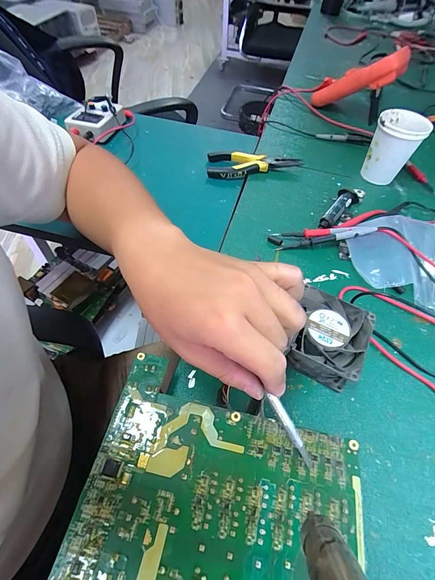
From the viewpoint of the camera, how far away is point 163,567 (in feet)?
0.627

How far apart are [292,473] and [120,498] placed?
12.6cm

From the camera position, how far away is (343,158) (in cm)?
54.0

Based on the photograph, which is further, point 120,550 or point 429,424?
point 429,424

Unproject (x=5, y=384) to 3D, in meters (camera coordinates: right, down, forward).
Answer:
(-0.196, 0.087, 0.276)

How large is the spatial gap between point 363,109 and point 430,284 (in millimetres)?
498

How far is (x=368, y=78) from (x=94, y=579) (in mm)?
757

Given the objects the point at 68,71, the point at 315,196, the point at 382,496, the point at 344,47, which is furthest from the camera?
the point at 68,71

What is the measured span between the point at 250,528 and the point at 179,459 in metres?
0.066

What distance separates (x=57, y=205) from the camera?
30.8cm

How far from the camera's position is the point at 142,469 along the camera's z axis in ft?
0.725

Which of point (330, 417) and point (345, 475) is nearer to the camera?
point (345, 475)

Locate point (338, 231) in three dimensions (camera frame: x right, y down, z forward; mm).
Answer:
(162, -78, 397)

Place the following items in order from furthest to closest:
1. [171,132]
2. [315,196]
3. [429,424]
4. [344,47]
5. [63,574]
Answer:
[344,47] → [171,132] → [315,196] → [429,424] → [63,574]

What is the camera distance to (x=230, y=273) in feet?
0.604

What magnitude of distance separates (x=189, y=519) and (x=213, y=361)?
11.1cm

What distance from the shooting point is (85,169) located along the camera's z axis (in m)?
0.305

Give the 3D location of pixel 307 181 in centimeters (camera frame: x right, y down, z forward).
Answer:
(14.8, -18.0, 49.3)

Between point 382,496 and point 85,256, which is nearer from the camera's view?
point 382,496

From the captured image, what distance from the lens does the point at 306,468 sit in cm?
22.6

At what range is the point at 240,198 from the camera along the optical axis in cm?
45.9

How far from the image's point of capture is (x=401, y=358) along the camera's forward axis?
320 mm

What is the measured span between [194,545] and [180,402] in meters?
0.093
